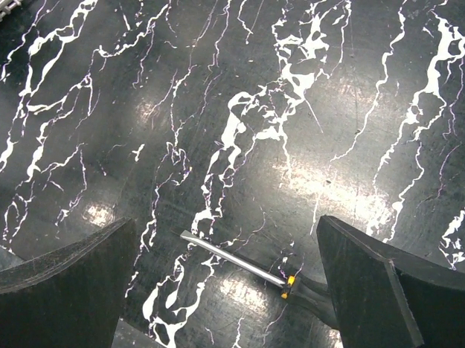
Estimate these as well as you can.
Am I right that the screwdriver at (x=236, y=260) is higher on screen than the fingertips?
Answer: no
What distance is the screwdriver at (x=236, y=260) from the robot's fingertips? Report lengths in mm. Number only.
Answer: 106
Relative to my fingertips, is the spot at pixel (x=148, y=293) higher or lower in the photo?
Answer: lower
